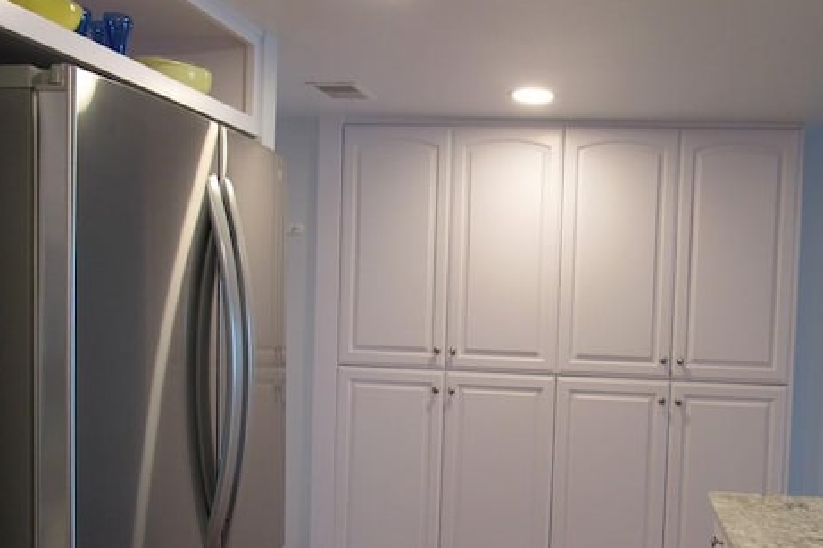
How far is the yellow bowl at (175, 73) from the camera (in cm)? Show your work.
Edge pixels: (138, 57), (211, 90)
Actual size ≈ 17.6 cm
Apparent size = √((211 − 138)² + (90 − 57)²) = 80 px
Focal length ≈ 750 px
Distance = focal length × actual size ÷ apparent size = 750 × 17.6 ÷ 80 = 165.0 cm
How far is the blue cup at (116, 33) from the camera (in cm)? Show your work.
Edge pixels: (119, 13), (119, 54)
Actual size ≈ 8.0 cm
Apparent size = 54 − 13 = 41 px
Distance = focal length × actual size ÷ apparent size = 750 × 8.0 ÷ 41 = 146.3 cm
